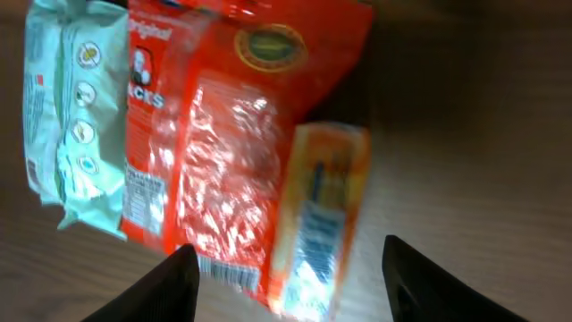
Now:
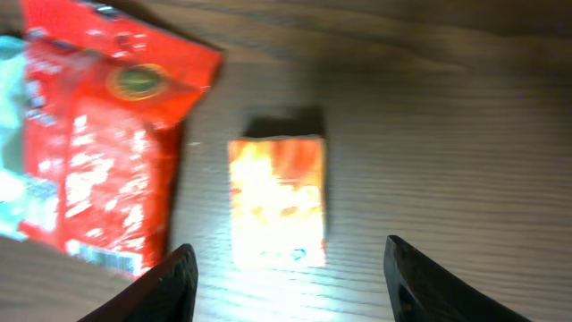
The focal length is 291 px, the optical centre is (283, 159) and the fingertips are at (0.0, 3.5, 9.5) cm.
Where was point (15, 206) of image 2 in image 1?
[116, 201]
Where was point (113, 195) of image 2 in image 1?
[232, 196]
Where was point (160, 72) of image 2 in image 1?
[295, 34]
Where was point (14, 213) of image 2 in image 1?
[115, 209]
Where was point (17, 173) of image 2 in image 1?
[117, 165]
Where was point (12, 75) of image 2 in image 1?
[112, 46]
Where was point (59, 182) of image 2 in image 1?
[168, 177]
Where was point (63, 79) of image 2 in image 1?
[176, 46]
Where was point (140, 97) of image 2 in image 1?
[274, 69]
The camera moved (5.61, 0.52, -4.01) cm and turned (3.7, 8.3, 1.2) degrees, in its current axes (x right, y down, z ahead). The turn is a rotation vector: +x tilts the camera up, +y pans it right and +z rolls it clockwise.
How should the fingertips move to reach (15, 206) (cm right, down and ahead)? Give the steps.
Same point in image 1: (116, 201)
Lens distortion: small
Corrected for the turn = (116, 201) rotated by (-3.7, -8.3, -1.2) degrees = (53, 230)
Disparity in x = 53 − 15 = 38 px
Pixels from centre = 53 − 283 = -230 px
Depth = (focal length × move right − pixels from centre × move ahead) ÷ disparity = (291 × 5.61 − (-230) × (-4.01)) ÷ 38 = (1632.51 − 922.3) ÷ 38 = 710.21 ÷ 38 = 18.7 cm
Right of the camera ≈ -17.4 cm
Down from the camera ≈ 3.0 cm
From the fingertips = (right, down, depth) − fingertips = (-17.4, 3.0, 18.7) − (0.0, 3.5, 9.5) = (-17.4, -0.5, 9.2) cm
Is that point where the fingertips would close? no
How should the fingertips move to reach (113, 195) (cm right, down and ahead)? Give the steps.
Same point in image 1: (232, 196)
Lens distortion: small
Corrected for the turn = (232, 196) rotated by (-3.7, -8.3, -1.2) degrees = (187, 219)
Disparity in x = 187 − 113 = 74 px
Pixels from centre = 187 − 283 = -96 px
Depth = (focal length × move right − pixels from centre × move ahead) ÷ disparity = (291 × 5.61 − (-96) × (-4.01)) ÷ 74 = (1632.51 − 384.96) ÷ 74 = 1247.55 ÷ 74 = 16.9 cm
Right of the camera = (x − centre x) × depth ÷ focal length = (113 − 283) × 16.9 ÷ 291 = -9.9 cm
Down from the camera = (y − centre y) × depth ÷ focal length = (195 − 159) × 16.9 ÷ 291 = 2.1 cm
From the fingertips = (right, down, depth) − fingertips = (-9.9, 2.1, 16.9) − (0.0, 3.5, 9.5) = (-9.9, -1.4, 7.4) cm
Is that point where the fingertips would close? no
